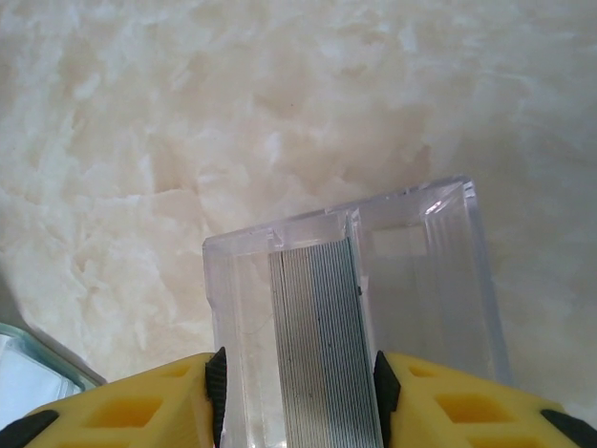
Say the depth of the surface at [114, 357]. Answer: about 22.1cm
From where the camera is, is the surface at [293, 218] the more distant one compared to the surface at [334, 318]? (yes/no) Answer: yes
Estimate the true distance between the surface at [159, 429] and the surface at [449, 277]. Answer: about 13.1cm
Report the depth value at the surface at [35, 216]. Answer: about 26.5cm
What's the depth of the surface at [159, 429] in this frame? Answer: about 5.9cm
Compared to the surface at [315, 394], how much farther from the lens is the surface at [449, 277]? Answer: about 5.1cm
